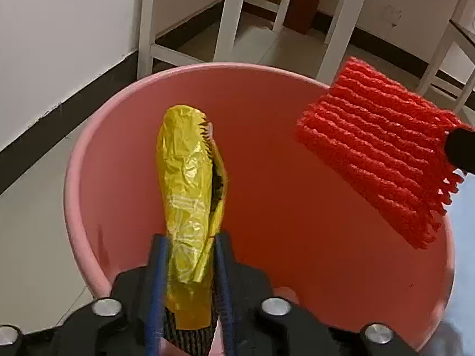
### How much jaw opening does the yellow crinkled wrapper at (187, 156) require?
Roughly 0.9 inches.

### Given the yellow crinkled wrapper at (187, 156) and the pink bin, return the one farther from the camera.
Probably the pink bin.

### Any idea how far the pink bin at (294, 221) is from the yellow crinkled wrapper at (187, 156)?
I'd say 7.3 inches.

